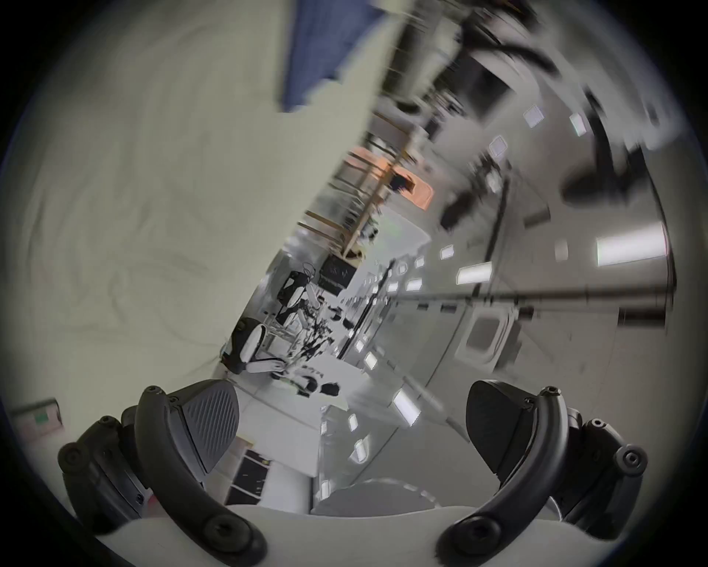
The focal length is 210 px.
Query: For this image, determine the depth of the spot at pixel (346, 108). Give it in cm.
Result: 51.0 cm from the camera.
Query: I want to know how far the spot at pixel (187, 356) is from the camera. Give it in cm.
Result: Maybe 64.5 cm.
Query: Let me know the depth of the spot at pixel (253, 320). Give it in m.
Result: It's roughly 2.288 m from the lens.
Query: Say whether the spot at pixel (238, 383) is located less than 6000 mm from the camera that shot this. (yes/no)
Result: Yes.
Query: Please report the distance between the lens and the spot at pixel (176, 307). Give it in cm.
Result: Estimated at 43.0 cm.
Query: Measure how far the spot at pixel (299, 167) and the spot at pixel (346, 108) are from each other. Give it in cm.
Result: That's roughly 24.8 cm.
